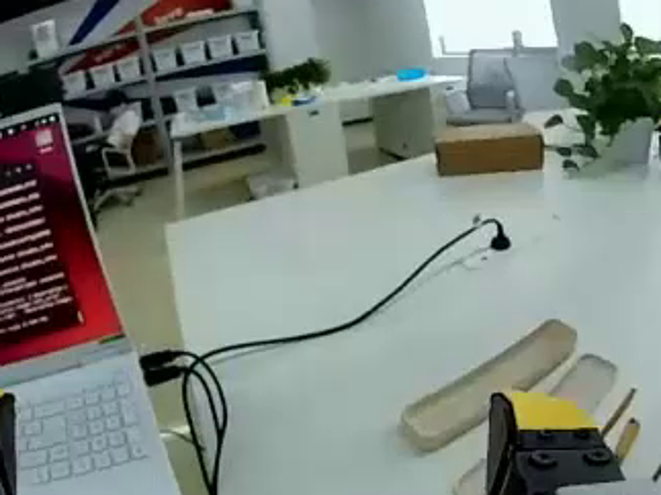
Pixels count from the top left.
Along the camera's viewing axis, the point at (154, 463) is 0.27 m out.
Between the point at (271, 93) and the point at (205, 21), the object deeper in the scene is the point at (205, 21).
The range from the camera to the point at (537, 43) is 2.75 m.
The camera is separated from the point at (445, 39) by 3.69 m.
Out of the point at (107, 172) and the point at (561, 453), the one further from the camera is the point at (107, 172).
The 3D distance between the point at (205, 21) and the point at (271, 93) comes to 2.10 m.
